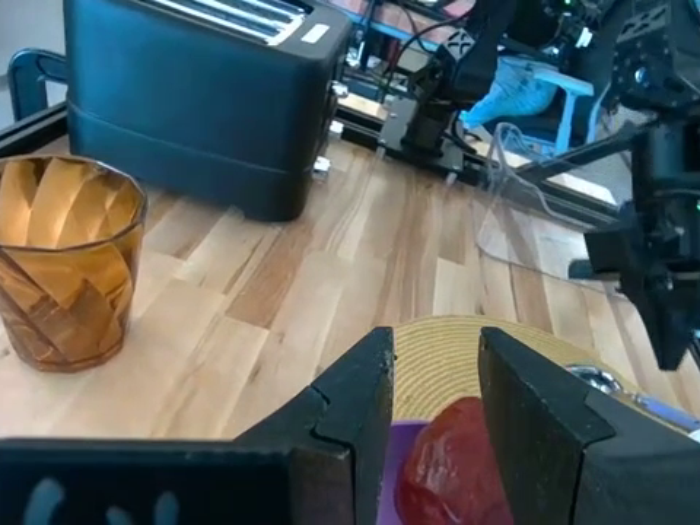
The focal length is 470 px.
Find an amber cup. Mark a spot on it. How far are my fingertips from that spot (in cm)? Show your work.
Where the fingertips would meet: at (443, 349), depth ~ 11.0 cm
Amber cup: at (44, 212), depth ~ 29.4 cm
Ahead = object depth - fingertip depth = 29.4 - 11.0 = 18.4 cm
Right of the fingertips ~ -23.3 cm
Down from the fingertips ~ -5.4 cm
Total distance = sqrt(ahead**2 + right**2 + down**2) = sqrt(18.4**2 + (-23.3)**2 + (-5.4)**2) = 30.2 cm
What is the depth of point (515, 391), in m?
0.08
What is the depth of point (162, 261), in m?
0.41
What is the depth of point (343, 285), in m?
0.46
